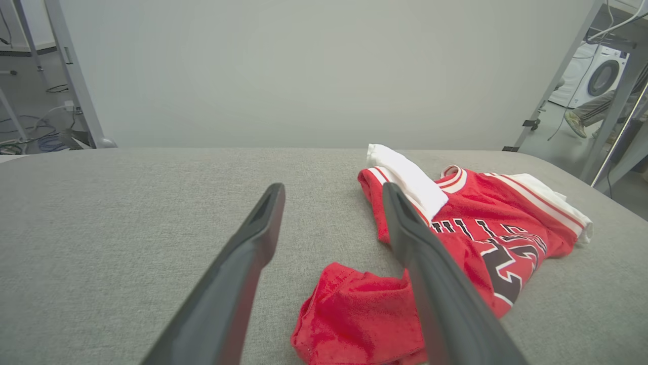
I'd like the distance from the camera to the spot at pixel (555, 15).
1. 99.1 cm
2. 57.8 cm
3. 19.6 cm
4. 33.7 cm

2

Judging by depth only, is the spot at pixel (185, 105) nearer to the viewer than the spot at pixel (393, 347)?
1. Yes
2. No

2

Seen from the camera, which is farther off, the spot at pixel (254, 257) or the spot at pixel (515, 121)?
1. the spot at pixel (515, 121)
2. the spot at pixel (254, 257)

1

